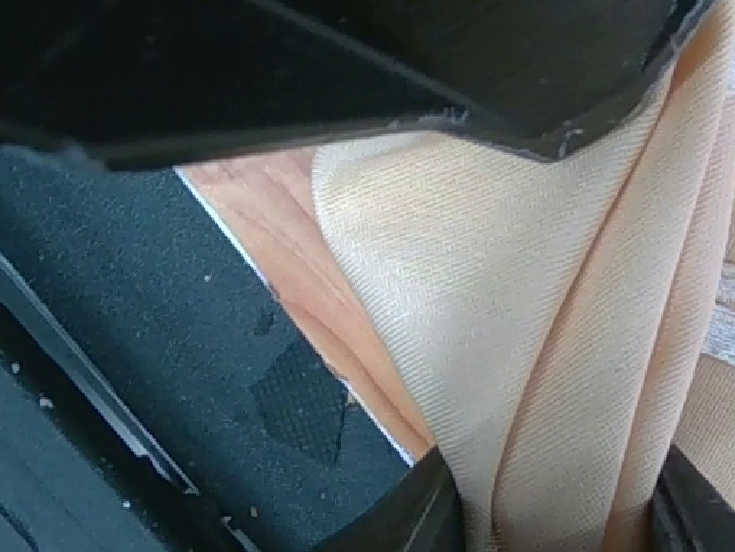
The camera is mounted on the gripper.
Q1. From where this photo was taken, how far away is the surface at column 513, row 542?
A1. 4.8 in.

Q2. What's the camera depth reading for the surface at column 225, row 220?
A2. 5.9 in.

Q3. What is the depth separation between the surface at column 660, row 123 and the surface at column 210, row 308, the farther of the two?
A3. 2.0 in.

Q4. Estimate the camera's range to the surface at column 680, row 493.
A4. 4.3 in.

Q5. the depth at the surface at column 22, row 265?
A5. 6.4 in.

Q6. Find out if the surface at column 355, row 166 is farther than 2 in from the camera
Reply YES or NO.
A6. YES.

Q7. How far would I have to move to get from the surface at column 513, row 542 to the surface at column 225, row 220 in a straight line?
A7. 2.6 in.

